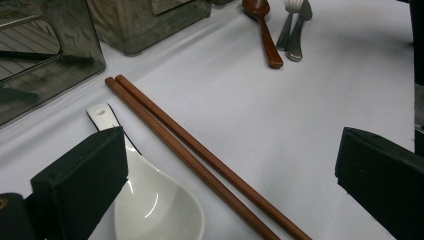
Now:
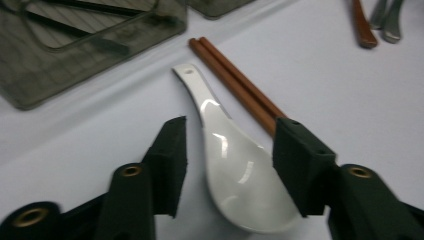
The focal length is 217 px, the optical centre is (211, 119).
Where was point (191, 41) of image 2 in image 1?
[107, 80]
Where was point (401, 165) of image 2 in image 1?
[304, 171]
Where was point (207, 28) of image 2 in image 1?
[127, 65]
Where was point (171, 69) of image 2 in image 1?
[86, 111]
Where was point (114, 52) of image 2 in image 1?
[18, 102]
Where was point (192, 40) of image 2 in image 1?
[108, 79]
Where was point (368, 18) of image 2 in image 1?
[275, 41]
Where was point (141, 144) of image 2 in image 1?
hidden
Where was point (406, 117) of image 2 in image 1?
[308, 126]
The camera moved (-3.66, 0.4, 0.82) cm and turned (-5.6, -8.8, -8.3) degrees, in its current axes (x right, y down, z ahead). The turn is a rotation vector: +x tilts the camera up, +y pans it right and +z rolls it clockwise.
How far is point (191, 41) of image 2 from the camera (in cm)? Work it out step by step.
In image 1: (107, 80)
Lens distortion: small
Without the rotation = (107, 80) rotated by (5.6, 8.8, 8.3) degrees = (151, 49)
Shift in x = 151 - 191 = -40 px
Pixels from centre = 151 - 211 = -60 px
Depth = (focal length * move right - pixels from centre * move ahead) / shift = (217 * (-3.66) - (-60) * 0.82) / (-40) = (-794.22 - (-49.2)) / (-40) = -745.02 / (-40) = 18.6 cm
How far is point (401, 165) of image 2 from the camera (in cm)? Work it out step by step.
In image 1: (304, 171)
Lens distortion: small
Without the rotation = (304, 171) rotated by (5.6, 8.8, 8.3) degrees = (336, 168)
Shift in x = 336 - 401 = -65 px
Pixels from centre = 336 - 211 = 125 px
Depth = (focal length * move right - pixels from centre * move ahead) / shift = (217 * (-3.66) - 125 * 0.82) / (-65) = (-794.22 - 102.5) / (-65) = -896.72 / (-65) = 13.8 cm
